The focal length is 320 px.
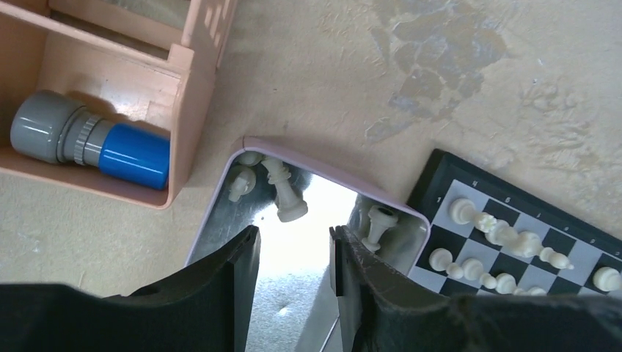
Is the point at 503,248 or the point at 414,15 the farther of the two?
the point at 503,248

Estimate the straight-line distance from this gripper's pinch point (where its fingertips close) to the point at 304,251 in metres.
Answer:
0.066

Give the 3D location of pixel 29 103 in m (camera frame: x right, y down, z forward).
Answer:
(-0.124, -0.033, 0.135)

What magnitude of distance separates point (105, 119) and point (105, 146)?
1.6 cm

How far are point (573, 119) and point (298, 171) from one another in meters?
0.215

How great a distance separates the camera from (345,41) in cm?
18.9

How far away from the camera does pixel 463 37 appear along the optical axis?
8.03 inches

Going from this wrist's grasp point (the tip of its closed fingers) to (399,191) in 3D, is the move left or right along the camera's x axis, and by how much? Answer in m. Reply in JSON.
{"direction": "right", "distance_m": 0.066}

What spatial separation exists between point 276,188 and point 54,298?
0.152 meters

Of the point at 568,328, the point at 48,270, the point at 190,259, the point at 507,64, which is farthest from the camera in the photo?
the point at 507,64

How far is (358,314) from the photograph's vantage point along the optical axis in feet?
0.251

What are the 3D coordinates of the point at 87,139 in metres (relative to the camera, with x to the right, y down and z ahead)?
(-0.106, -0.018, 0.145)

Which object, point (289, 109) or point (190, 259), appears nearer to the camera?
point (190, 259)

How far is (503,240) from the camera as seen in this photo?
0.680 ft

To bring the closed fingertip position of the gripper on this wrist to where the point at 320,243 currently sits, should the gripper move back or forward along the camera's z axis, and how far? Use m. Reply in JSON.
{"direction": "forward", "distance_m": 0.063}

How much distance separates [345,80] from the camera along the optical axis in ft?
0.635

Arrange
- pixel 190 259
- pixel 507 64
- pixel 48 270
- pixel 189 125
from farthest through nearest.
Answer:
pixel 507 64
pixel 48 270
pixel 190 259
pixel 189 125

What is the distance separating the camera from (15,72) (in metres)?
0.141

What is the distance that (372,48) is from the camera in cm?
19.3

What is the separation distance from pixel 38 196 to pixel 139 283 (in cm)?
7.4

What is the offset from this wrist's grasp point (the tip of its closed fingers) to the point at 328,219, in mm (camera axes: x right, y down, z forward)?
(16, 2, 60)

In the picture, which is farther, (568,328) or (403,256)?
(403,256)

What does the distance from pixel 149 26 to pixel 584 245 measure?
337 millimetres

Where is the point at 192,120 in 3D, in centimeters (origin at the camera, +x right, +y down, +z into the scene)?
(-5.2, -2.5, 13.2)

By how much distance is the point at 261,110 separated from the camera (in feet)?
0.613

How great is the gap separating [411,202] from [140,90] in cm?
18.0

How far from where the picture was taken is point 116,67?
16.4cm
